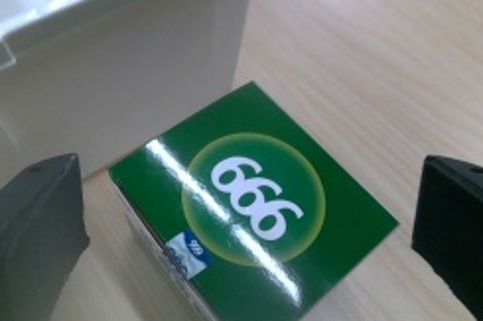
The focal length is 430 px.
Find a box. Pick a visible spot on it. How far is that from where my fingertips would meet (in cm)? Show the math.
Where the fingertips would meet: at (244, 174), depth: about 11.2 cm
Box: at (255, 219), depth: about 15.7 cm
Ahead = object depth - fingertip depth = 15.7 - 11.2 = 4.5 cm
Right of the fingertips: about 0.8 cm
Down from the fingertips: about 1.9 cm
Straight-line distance = sqrt(ahead^2 + right^2 + down^2) = sqrt(4.5^2 + 0.8^2 + 1.9^2) = 4.9 cm
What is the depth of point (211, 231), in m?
0.155
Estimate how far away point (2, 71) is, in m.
0.146
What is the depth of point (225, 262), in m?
0.149
